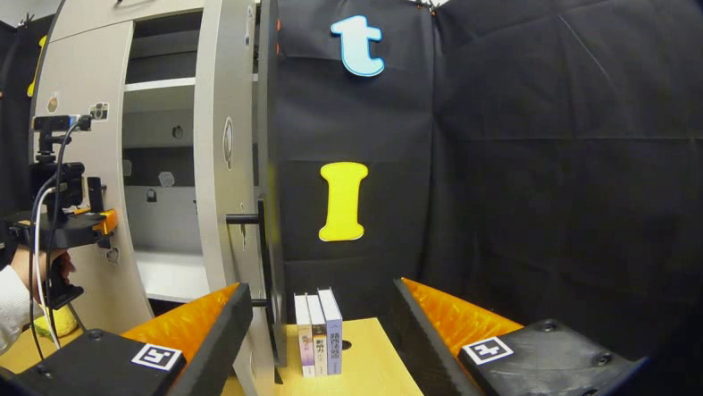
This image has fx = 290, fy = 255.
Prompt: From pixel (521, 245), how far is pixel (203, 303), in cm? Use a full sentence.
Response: The real-world distance between pixel (521, 245) and pixel (203, 303) is approximately 81.2 cm.

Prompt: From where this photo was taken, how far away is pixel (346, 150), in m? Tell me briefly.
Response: The camera is separated from pixel (346, 150) by 0.914 m.

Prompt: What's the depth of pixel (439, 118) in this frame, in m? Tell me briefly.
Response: Pixel (439, 118) appears at a camera distance of 1.002 m.

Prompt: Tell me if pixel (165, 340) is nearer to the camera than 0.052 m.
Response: no

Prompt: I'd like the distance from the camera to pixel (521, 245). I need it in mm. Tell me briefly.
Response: Pixel (521, 245) is at a depth of 704 mm.

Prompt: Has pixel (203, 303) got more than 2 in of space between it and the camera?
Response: yes

